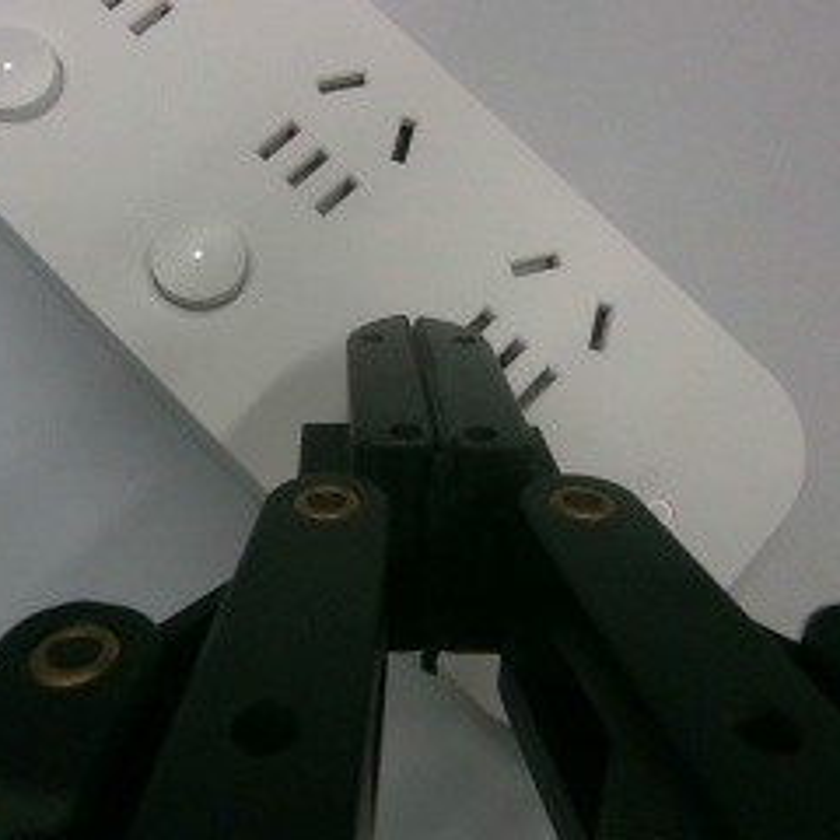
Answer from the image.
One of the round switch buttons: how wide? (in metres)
0.014 meters

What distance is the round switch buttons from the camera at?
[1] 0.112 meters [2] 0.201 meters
1

